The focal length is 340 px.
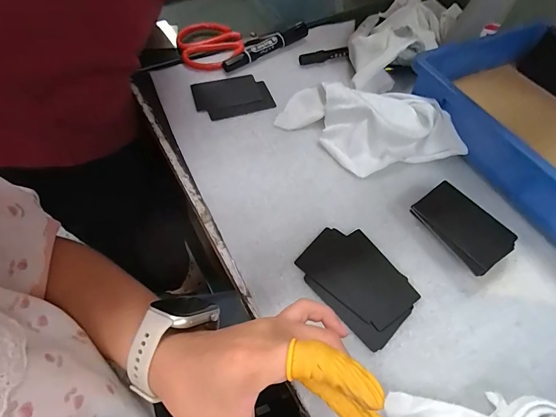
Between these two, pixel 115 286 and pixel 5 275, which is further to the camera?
pixel 115 286

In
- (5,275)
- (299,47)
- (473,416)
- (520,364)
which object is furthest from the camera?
(299,47)

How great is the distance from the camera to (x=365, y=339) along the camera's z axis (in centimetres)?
29.3

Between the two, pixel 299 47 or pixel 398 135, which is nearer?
pixel 398 135

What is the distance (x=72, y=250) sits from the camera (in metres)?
0.296

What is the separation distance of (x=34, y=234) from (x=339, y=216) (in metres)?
0.259

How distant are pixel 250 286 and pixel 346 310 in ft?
0.288

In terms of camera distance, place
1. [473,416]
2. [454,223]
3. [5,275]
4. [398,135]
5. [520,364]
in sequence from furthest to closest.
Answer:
1. [398,135]
2. [454,223]
3. [520,364]
4. [473,416]
5. [5,275]

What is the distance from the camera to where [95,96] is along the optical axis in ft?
1.274

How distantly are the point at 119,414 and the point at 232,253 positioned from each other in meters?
0.152

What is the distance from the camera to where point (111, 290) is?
0.877ft

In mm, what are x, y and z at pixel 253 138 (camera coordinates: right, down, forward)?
(-29, -83, 407)

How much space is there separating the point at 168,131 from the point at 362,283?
0.283 m

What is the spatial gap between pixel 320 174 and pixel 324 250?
0.310ft

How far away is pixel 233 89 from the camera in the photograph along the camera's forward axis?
45.0cm

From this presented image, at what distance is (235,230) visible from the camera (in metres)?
0.345

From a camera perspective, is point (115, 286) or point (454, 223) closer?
point (115, 286)

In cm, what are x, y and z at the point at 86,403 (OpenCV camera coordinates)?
(-11.1, 11.4, 20.1)

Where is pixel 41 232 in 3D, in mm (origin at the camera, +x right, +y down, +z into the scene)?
(-169, 17, 246)

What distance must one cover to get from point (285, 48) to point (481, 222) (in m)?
0.342

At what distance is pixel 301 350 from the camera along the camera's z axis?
7.01 inches

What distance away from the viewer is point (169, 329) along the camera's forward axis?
22.4 cm

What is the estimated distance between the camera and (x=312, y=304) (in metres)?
0.235
